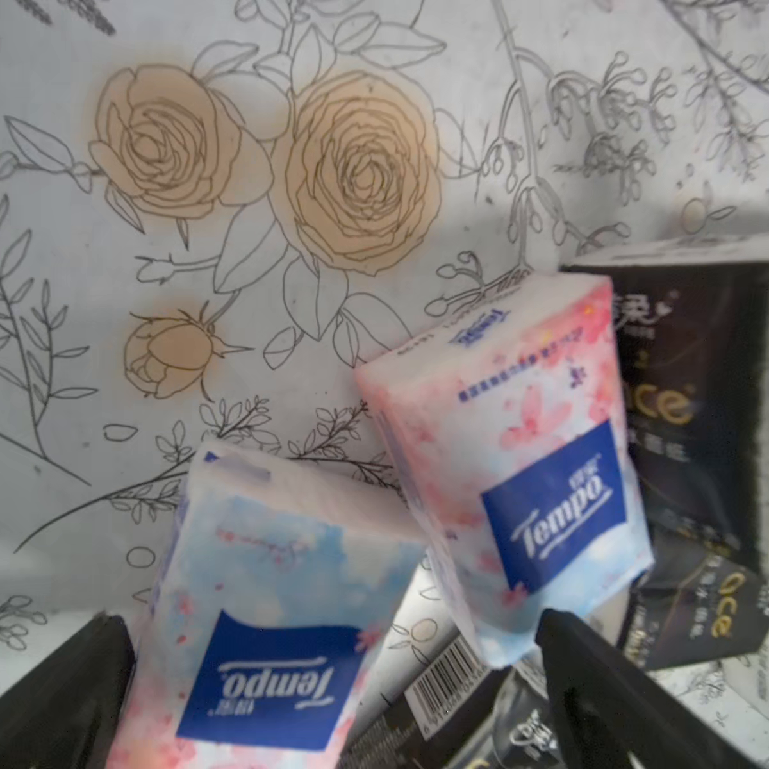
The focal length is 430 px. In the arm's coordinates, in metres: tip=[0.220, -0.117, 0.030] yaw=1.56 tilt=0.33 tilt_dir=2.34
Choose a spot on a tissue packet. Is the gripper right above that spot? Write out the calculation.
Tissue packet: pixel (298, 546)
Going straight down, the gripper lands at: (325, 632)
Offset right in the picture ≈ -0.006 m
Offset up in the picture ≈ 0.024 m
Picture right, in the arm's axes = (cos(yaw), sin(yaw)) = (cos(1.56), sin(1.56)) = (0.011, 1.000)
Picture up, in the arm's axes = (-sin(yaw), cos(yaw)) = (-1.000, 0.011)
Move = offset right × picture right + offset up × picture up = -0.006 × (0.011, 1.000) + 0.024 × (-1.000, 0.011) = (-0.024, -0.006) m
Goal = tip + move = (0.220, -0.117) + (-0.024, -0.006) = (0.196, -0.123) m
Length of the move = √((-0.024)² + (-0.006)²) = 0.025 m
Lined up (within 0.02 m)? 0.025 ≥ 0.02, so no
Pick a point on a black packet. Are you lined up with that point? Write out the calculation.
Black packet: pixel (703, 604)
Going straight down, the gripper lands at: (325, 632)
Offset right in the picture ≈ 0.112 m
Offset up in the picture ≈ -0.016 m (measured parallel to the ground, though from here the point appears above the landing spot)
Picture right, in the arm's axes = (cos(yaw), sin(yaw)) = (cos(1.56), sin(1.56)) = (0.011, 1.000)
Picture up, in the arm's axes = (-sin(yaw), cos(yaw)) = (-1.000, 0.011)
Move = offset right × picture right + offset up × picture up = 0.112 × (0.011, 1.000) + (-0.016) × (-1.000, 0.011) = (0.017, 0.112) m
Goal = tip + move = (0.220, -0.117) + (0.017, 0.112) = (0.237, -0.005) m
Length of the move = √(0.017² + 0.112²) = 0.113 m
Lined up (within 0.02 m)? 0.113 ≥ 0.02, so no
